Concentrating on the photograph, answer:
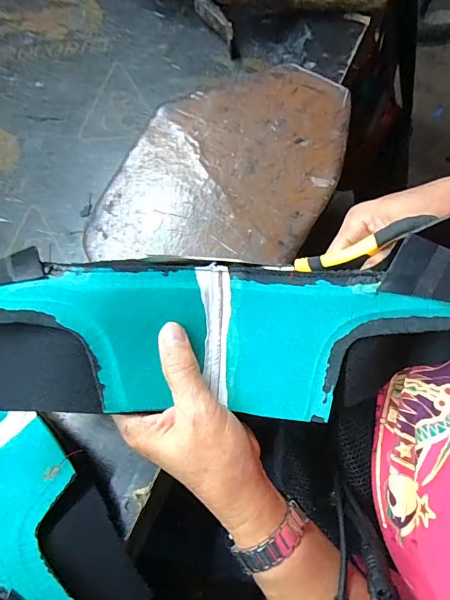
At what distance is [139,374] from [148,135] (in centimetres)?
23.9

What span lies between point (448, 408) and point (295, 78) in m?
0.316

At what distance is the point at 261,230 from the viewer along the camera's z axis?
0.344 metres

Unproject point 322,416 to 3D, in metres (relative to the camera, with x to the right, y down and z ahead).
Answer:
(0.057, 0.070, 0.224)

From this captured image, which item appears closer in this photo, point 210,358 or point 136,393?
point 136,393

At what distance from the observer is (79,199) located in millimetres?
389

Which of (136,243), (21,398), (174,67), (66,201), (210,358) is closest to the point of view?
(21,398)

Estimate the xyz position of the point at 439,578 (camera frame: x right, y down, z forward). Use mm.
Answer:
(114, 148, 187)

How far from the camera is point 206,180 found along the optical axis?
1.193ft

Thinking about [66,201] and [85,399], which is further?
[66,201]

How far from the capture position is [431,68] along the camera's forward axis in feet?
4.052

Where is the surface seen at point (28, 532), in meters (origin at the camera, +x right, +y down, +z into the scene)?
(-0.138, 0.165, 0.267)

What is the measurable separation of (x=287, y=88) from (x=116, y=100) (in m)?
0.165

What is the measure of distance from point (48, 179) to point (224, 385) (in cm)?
27.2

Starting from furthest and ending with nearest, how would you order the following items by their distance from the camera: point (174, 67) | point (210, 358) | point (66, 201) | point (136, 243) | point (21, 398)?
point (174, 67) → point (66, 201) → point (136, 243) → point (210, 358) → point (21, 398)

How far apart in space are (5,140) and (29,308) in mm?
259

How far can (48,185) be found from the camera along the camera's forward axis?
39.6 cm

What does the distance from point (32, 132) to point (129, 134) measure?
93 mm

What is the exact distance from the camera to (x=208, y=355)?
0.264 metres

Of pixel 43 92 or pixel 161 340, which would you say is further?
pixel 43 92

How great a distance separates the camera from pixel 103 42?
443mm

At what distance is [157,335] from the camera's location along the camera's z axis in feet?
0.815

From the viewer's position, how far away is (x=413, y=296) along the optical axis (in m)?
0.209
